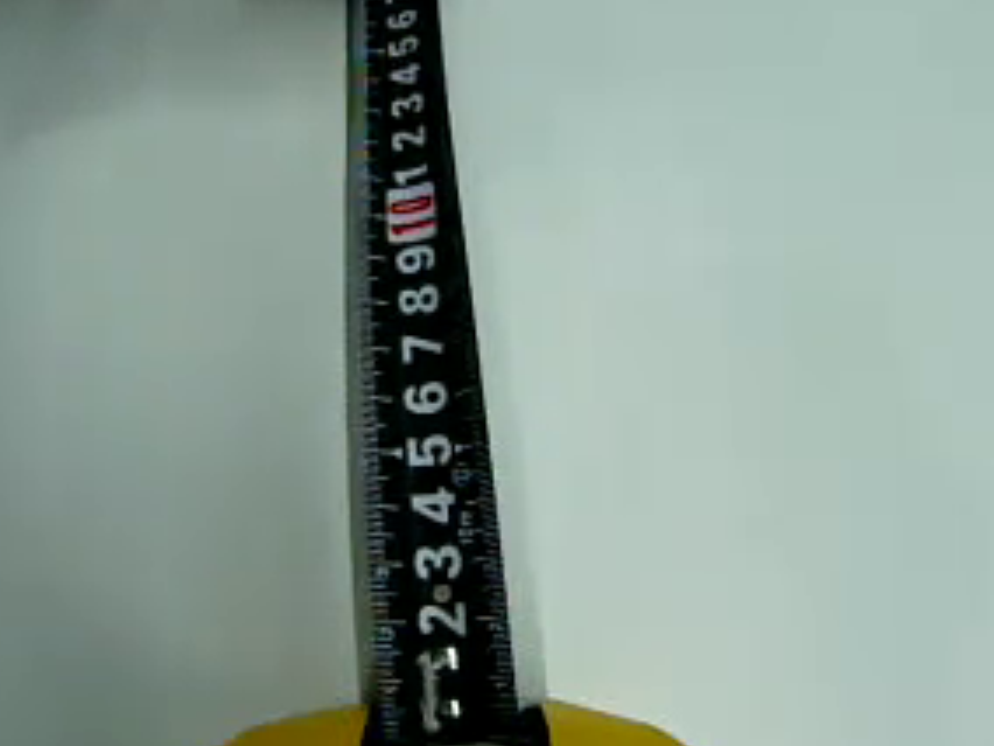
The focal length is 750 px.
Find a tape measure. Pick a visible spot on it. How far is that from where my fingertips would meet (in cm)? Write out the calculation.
Where the fingertips would meet: pixel (475, 680), depth ≈ 12.5 cm
Tape measure: pixel (442, 691), depth ≈ 10.8 cm
Forward = object depth - fingertip depth = 10.8 - 12.5 = -1.7 cm
Right of the fingertips ≈ -0.6 cm
Down from the fingertips ≈ -0.7 cm
Distance = √(forward² + right² + down²) = √((-1.7)² + (-0.6)² + (-0.7)²) = 1.9 cm
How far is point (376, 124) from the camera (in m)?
0.162
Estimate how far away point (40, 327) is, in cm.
15.3
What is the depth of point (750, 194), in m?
0.168
